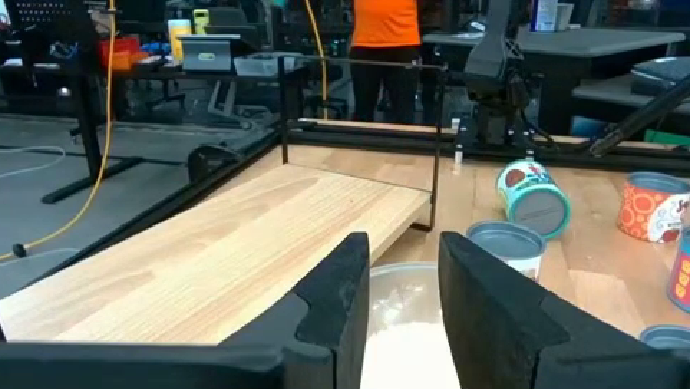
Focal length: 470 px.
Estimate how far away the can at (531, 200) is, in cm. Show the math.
True span ≈ 9.6 cm
Endpoints: (506, 166), (557, 236)
Span in the image = √((557 - 506)² + (236 - 166)²) = 87 px
Distance from the camera = focal length · true span / span in the image = 470 · 9.6 / 87 = 51.9 cm
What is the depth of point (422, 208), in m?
0.483
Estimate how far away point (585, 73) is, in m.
0.977
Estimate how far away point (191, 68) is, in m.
2.071
